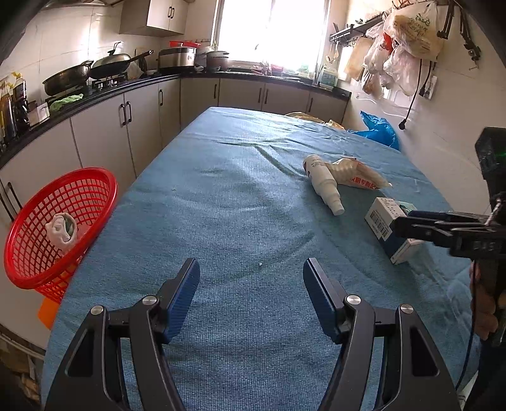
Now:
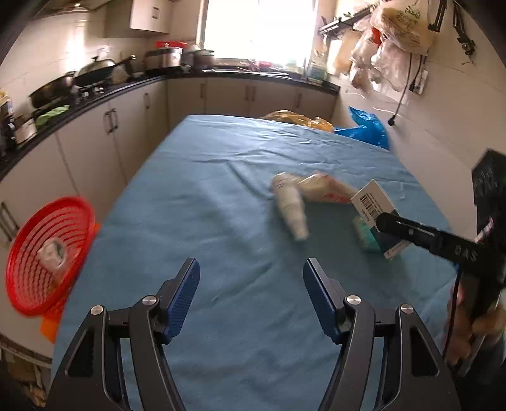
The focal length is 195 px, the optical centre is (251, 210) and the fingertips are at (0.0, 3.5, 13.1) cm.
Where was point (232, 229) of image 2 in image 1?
[269, 201]
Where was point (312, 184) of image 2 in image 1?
[342, 166]
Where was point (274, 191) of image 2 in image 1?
[306, 171]
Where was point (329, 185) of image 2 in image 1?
[357, 168]
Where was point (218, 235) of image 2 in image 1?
[255, 205]
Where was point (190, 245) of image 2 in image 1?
[227, 213]
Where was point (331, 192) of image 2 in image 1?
[358, 175]
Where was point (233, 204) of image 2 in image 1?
[268, 180]
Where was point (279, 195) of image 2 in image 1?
[314, 173]
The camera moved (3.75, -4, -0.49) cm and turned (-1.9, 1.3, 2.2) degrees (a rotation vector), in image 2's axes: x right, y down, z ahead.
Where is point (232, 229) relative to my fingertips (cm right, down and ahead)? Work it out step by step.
Same point in image 1: (269, 201)
Lens distortion: small
Without the rotation = (269, 201) rotated by (1.9, -1.3, -2.2) degrees = (264, 194)
Disparity in y = 194 - 229 = -35 px
Pixels from centre = 194 - 210 = -16 px
Depth = (focal length * move down - pixels from centre * move ahead) / disparity = (195 * (-4) - (-16) * (-0.49)) / (-35) = (-780 - 7.84) / (-35) = -787.84 / (-35) = 22.5 cm
Right of the camera ≈ -2.3 cm
Down from the camera ≈ 2.3 cm
Offset = (right, down, depth) - fingertips = (-2.3, 2.3, 22.5) - (0.0, 3.5, 13.1) = (-2.3, -1.2, 9.4) cm
Would closing now pinch that exact spot? no
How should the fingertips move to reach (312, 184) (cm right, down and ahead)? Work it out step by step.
Same point in image 1: (342, 166)
Lens distortion: too large to triangulate
Depth ≈ 25.5 cm
Right of the camera ≈ 8.3 cm
Down from the camera ≈ -3.4 cm
Offset = (right, down, depth) - fingertips = (8.3, -3.4, 25.5) - (0.0, 3.5, 13.1) = (8.3, -6.9, 12.4) cm
Would closing now pinch that exact spot? no
